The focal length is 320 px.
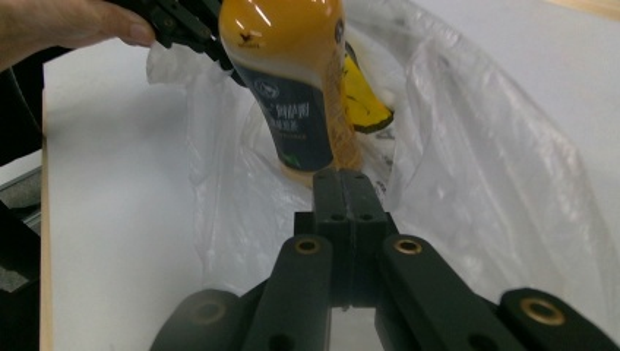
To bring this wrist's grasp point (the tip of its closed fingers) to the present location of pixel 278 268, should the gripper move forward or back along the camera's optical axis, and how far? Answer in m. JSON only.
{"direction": "back", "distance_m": 0.049}

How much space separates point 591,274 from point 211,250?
0.213m

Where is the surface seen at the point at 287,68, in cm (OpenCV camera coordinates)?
(-0.9, -4.6, 13.6)

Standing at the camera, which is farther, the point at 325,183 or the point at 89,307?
the point at 89,307

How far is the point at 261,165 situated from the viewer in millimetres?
241

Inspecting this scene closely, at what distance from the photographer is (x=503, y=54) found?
264 millimetres

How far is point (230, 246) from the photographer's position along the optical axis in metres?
0.210

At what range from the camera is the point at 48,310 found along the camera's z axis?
206 mm

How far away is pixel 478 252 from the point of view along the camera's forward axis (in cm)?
18.2

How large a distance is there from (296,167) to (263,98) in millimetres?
52

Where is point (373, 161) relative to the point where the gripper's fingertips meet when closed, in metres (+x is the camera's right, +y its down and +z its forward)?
(0.037, -0.016, 0.116)

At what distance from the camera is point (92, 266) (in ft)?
0.719

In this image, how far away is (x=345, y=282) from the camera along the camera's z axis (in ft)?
0.259

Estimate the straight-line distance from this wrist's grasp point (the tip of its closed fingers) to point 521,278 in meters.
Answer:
0.127

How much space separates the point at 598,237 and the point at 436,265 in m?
0.164

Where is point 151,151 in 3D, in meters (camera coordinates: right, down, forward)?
(-0.138, -0.021, 0.277)

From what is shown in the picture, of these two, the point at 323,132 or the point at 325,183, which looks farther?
the point at 323,132

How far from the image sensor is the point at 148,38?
207 millimetres

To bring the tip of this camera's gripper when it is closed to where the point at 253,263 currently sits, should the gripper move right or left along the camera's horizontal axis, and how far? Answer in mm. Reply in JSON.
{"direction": "left", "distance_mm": 44}

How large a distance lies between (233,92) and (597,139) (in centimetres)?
27.8

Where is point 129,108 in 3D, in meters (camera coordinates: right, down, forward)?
(-0.182, -0.067, 0.320)

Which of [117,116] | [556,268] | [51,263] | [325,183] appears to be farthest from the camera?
[117,116]

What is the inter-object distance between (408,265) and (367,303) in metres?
0.021

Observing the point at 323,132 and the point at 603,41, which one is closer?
the point at 323,132

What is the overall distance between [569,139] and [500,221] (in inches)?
2.91

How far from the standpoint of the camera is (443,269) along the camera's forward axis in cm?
6.2

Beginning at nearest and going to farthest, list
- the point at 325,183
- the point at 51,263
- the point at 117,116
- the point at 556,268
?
the point at 325,183
the point at 556,268
the point at 51,263
the point at 117,116
